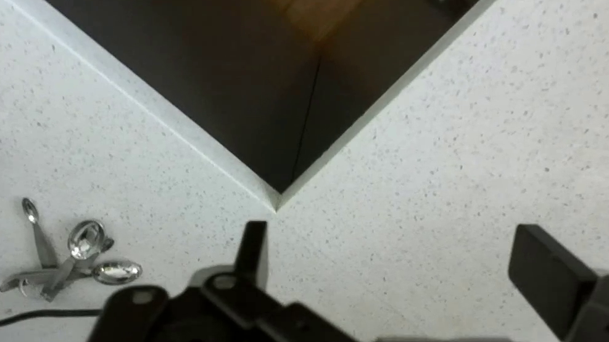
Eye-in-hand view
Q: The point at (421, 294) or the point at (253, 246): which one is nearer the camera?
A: For the point at (421, 294) versus the point at (253, 246), closer to the camera is the point at (253, 246).
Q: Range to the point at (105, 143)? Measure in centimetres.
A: Relative to the camera, the point at (105, 143) sits at a depth of 39.7cm.
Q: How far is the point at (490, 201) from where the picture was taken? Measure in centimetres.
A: The point at (490, 201) has a depth from the camera of 38.6cm.
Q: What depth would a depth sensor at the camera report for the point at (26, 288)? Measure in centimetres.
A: The camera's distance to the point at (26, 288) comes out to 47.3cm.
